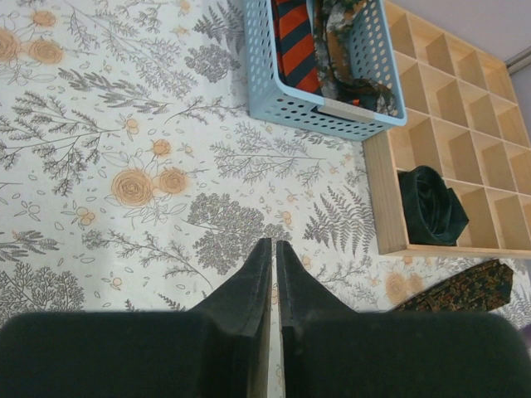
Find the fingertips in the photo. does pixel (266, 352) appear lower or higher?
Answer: lower
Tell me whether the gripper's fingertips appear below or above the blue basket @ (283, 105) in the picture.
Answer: below
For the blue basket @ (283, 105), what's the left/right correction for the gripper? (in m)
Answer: 0.004 to the right
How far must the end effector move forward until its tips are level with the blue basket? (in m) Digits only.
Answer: 0.279
